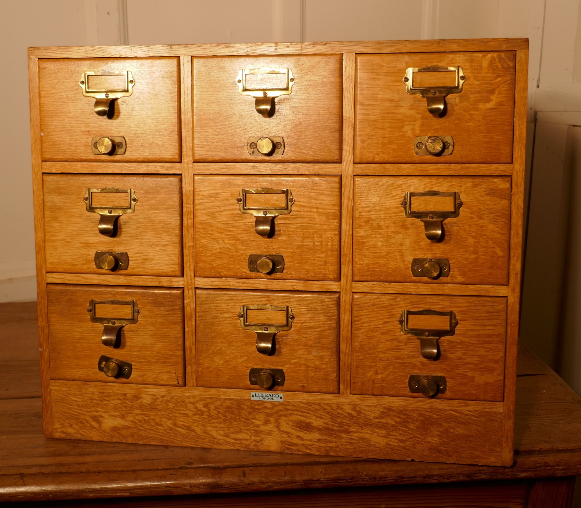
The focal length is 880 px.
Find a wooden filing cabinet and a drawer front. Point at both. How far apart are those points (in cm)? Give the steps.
Wooden filing cabinet: at (283, 244), depth ~ 90.0 cm
Drawer front: at (417, 236), depth ~ 88.3 cm
Gap in the image plane ~ 13.4 cm
Depth gap = 90.0 - 88.3 = 1.7 cm
Distance = sqrt(gap in the image plane**2 + depth gap**2) = sqrt(13.4**2 + 1.7**2) = 13.5 cm
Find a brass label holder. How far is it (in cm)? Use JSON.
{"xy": [434, 92], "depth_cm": 85.3}
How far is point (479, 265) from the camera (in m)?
0.877
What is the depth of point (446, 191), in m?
0.872
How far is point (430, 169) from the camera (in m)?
0.870
